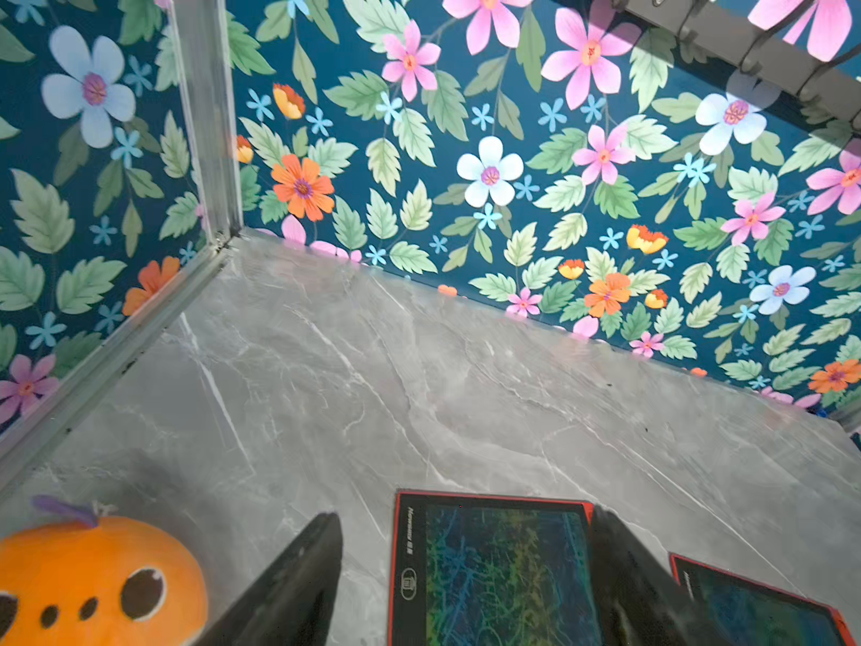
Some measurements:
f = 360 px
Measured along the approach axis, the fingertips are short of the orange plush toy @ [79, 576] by 4.3 cm.
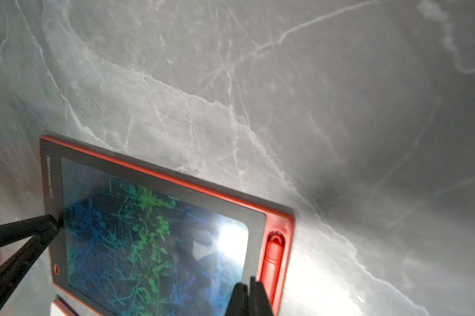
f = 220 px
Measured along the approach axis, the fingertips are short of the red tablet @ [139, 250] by 5.9 cm.
